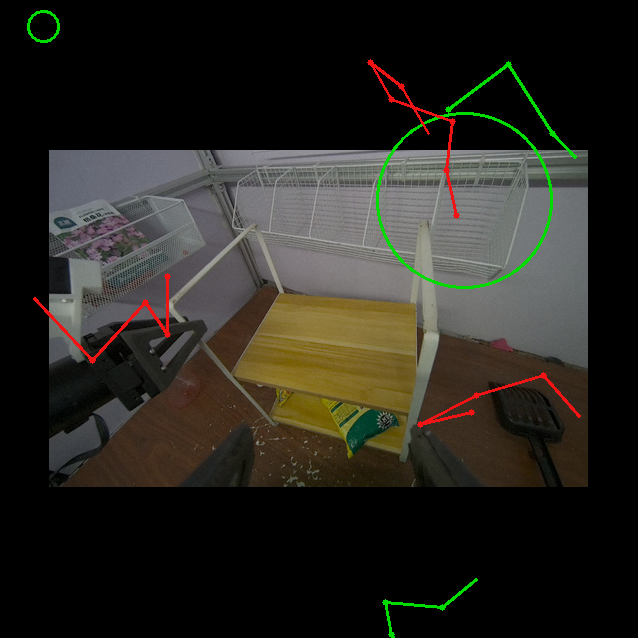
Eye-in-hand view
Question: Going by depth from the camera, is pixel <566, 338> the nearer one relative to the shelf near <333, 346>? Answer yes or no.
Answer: No.

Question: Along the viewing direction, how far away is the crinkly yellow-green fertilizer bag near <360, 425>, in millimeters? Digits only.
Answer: 413

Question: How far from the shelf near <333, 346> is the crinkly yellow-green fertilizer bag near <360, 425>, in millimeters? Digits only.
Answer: 167

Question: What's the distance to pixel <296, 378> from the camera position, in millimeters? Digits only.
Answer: 336

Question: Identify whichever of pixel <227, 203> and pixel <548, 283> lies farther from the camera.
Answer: pixel <227, 203>

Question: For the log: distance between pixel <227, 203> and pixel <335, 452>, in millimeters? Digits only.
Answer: 761

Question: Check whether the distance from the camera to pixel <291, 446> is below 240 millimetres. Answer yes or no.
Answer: No.

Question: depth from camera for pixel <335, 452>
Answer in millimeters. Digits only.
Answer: 443

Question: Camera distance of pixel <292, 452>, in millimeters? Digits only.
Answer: 459

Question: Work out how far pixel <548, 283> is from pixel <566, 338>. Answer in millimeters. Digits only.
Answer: 151

